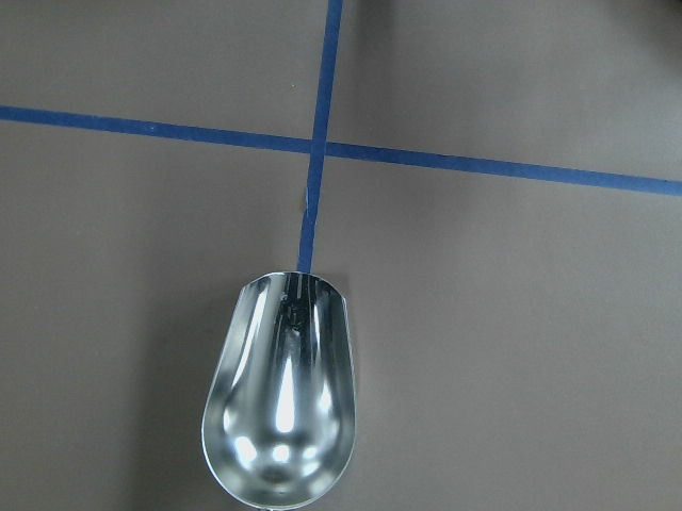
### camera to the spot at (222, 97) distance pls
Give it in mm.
About 348 mm.

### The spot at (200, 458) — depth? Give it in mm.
About 348 mm.

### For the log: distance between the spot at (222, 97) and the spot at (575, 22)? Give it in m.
About 0.255 m.

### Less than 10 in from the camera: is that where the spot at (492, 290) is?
No.

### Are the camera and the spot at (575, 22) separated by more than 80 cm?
No.

